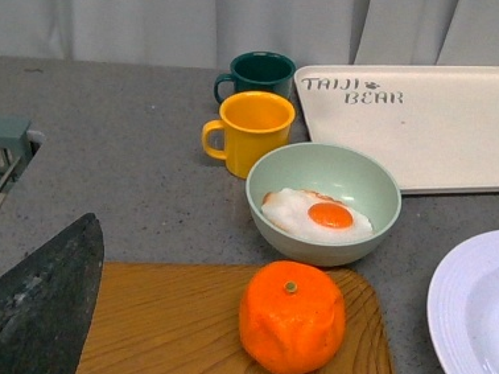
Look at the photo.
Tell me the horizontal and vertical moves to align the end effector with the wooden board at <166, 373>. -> 8.0 centimetres to the left and 24.9 centimetres down.
